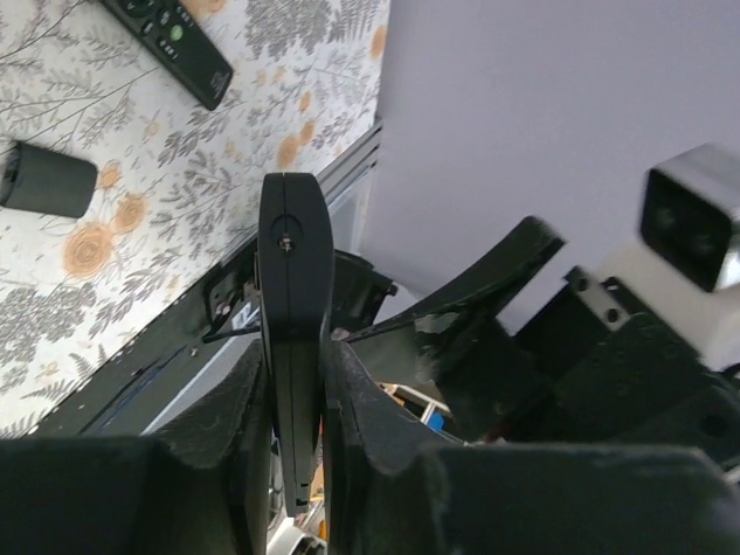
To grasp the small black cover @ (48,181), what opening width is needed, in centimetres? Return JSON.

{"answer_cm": 3.6}

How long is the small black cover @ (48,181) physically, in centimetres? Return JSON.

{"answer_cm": 5.3}

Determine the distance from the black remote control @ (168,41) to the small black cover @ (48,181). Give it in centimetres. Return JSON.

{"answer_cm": 11.8}

